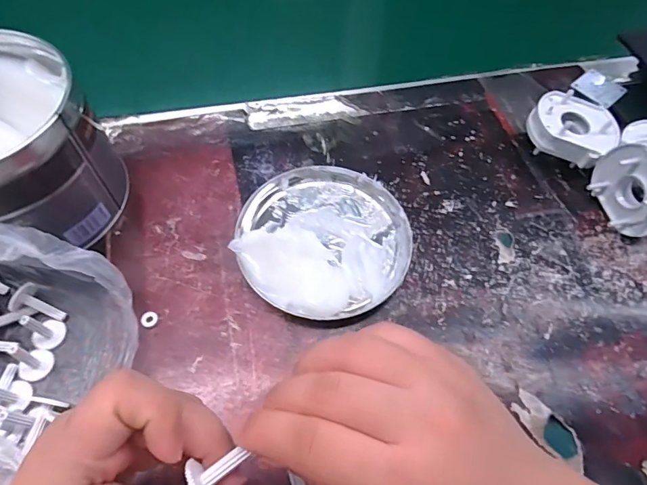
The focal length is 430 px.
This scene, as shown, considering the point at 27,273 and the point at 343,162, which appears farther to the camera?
the point at 343,162

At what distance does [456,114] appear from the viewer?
1.330 ft

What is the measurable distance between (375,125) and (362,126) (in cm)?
1.2

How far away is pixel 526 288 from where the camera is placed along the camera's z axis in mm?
314

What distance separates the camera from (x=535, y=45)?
0.522 meters

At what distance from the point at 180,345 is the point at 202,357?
0.057 feet

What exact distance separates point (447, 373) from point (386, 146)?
0.260m

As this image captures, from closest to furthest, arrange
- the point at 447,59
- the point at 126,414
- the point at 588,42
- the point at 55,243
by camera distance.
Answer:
the point at 126,414, the point at 55,243, the point at 588,42, the point at 447,59

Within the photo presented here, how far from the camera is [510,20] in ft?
1.766

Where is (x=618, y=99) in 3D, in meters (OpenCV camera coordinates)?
(0.293, -0.141, 0.425)

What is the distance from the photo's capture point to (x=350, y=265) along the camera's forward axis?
0.313 m

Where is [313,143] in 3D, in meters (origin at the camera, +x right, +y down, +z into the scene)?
(-0.009, -0.088, 0.380)

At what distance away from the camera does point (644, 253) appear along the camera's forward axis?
1.106ft

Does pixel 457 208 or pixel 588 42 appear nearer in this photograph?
pixel 457 208

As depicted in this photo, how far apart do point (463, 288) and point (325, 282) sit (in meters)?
0.103

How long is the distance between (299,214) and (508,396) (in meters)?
0.196

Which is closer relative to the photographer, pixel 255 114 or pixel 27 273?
pixel 27 273

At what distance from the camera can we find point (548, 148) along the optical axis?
1.188ft

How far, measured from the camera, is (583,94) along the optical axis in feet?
1.400

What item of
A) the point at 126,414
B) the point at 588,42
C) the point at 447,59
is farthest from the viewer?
the point at 447,59

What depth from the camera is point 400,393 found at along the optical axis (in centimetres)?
14.9

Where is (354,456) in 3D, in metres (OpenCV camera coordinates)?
(0.010, 0.070, 0.140)

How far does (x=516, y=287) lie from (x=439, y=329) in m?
0.069
